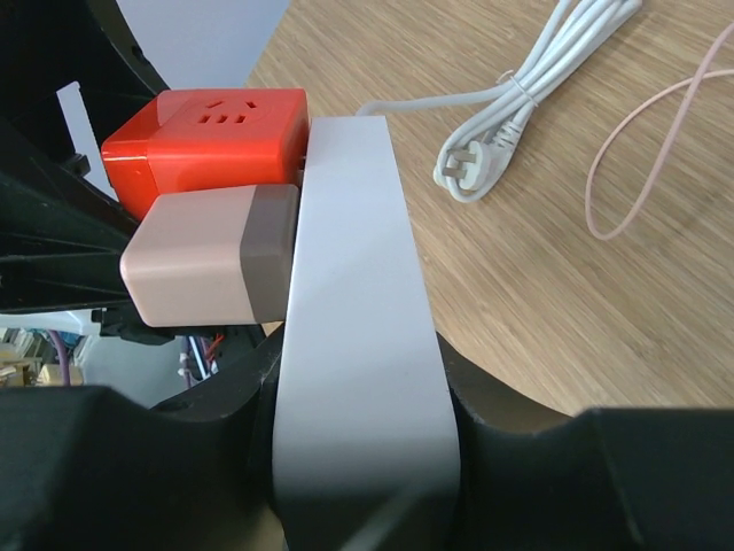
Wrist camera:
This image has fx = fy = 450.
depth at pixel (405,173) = 405 millimeters.
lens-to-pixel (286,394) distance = 77 millimeters.
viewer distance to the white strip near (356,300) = 94 millimeters.
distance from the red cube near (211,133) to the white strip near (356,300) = 86 millimeters.
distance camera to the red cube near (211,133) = 144 millimeters.
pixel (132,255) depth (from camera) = 113 millimeters.
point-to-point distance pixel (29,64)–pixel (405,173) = 288 millimeters.
